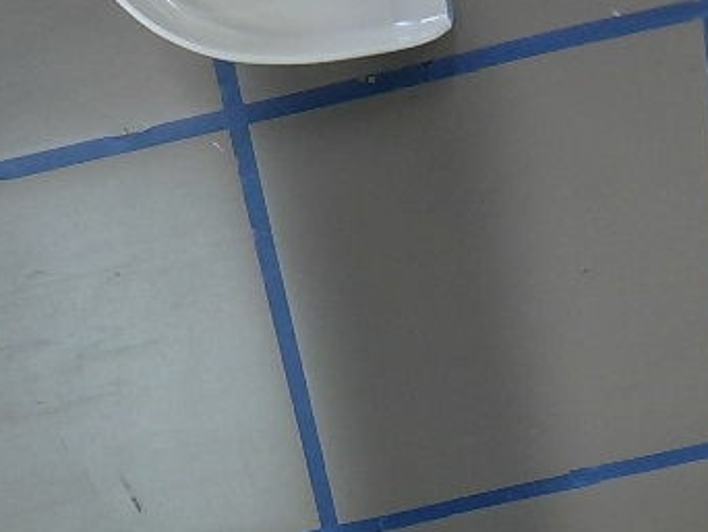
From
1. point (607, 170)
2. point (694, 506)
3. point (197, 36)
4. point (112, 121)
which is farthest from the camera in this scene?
point (694, 506)

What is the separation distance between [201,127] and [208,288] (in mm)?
82

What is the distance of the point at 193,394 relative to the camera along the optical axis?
0.508 metres

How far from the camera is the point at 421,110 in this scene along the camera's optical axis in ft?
1.602

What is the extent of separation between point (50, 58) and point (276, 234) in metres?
0.139

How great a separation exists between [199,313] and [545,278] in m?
0.181

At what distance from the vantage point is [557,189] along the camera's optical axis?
0.504 m

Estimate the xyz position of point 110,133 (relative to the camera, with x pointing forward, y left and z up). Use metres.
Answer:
(0.474, 0.120, 0.065)

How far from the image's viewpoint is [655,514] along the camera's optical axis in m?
0.553

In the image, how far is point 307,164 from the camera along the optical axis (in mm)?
488

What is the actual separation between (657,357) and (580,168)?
0.370ft

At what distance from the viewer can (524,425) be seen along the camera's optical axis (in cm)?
53.2

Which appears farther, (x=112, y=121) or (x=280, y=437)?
(x=280, y=437)

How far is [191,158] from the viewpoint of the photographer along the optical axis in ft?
1.578

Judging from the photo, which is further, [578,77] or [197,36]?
[578,77]

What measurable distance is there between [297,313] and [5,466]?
17.9 cm

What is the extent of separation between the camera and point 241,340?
50.4cm

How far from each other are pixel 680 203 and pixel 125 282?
28.8cm

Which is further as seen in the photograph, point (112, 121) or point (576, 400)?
point (576, 400)

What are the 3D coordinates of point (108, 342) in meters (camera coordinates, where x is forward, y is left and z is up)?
(0.497, 0.128, -0.040)

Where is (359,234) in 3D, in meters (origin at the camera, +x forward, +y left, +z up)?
(0.499, -0.002, 0.016)

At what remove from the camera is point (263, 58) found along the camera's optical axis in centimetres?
43.2

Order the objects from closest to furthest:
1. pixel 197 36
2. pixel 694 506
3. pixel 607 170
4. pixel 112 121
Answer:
1. pixel 197 36
2. pixel 112 121
3. pixel 607 170
4. pixel 694 506
